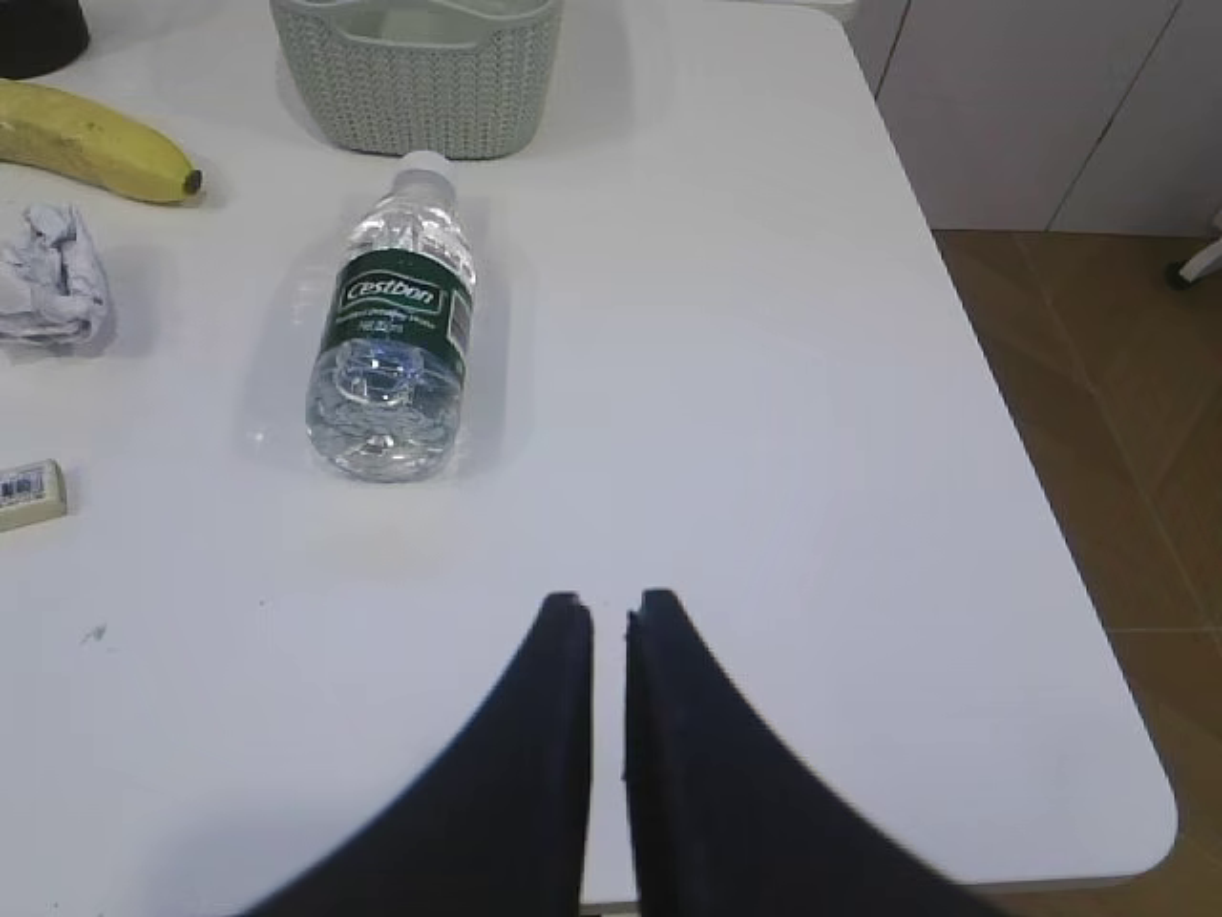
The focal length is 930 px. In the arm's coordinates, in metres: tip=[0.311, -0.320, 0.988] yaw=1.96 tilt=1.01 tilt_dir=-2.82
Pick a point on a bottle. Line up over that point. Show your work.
Bottle: pixel (384, 402)
Spot straight below the gripper: (532, 877)
Offset right in the picture ≈ -0.062 m
Offset up in the picture ≈ 0.158 m
Picture right, in the arm's axes = (cos(yaw), sin(yaw)) = (cos(1.96), sin(1.96)) = (-0.379, 0.925)
Picture up, in the arm's axes = (-sin(yaw), cos(yaw)) = (-0.925, -0.379)
Move = offset right · picture right + offset up · picture up = -0.062 · (-0.379, 0.925) + 0.158 · (-0.925, -0.379) = (-0.123, -0.117) m
New position = tip + move = (0.311, -0.320) + (-0.123, -0.117) = (0.188, -0.437) m
Distance to move = √((-0.123)² + (-0.117)²) = 0.170 m
Lined up before the move (within 0.02 m)? 0.170 ≥ 0.02, so no
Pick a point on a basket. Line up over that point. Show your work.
Basket: pixel (396, 77)
Spot straight below the gripper: (532, 877)
Offset right in the picture ≈ -0.080 m
Offset up in the picture ≈ 0.370 m
Picture right, in the arm's axes = (cos(yaw), sin(yaw)) = (cos(1.96), sin(1.96)) = (-0.379, 0.925)
Picture up, in the arm's axes = (-sin(yaw), cos(yaw)) = (-0.925, -0.379)
Move = offset right · picture right + offset up · picture up = -0.080 · (-0.379, 0.925) + 0.370 · (-0.925, -0.379) = (-0.312, -0.214) m
New position = tip + move = (0.311, -0.320) + (-0.312, -0.214) = (-0.001, -0.534) m
Distance to move = √((-0.312)² + (-0.214)²) = 0.378 m
Lined up before the move (within 0.02 m)? 0.378 ≥ 0.02, so no
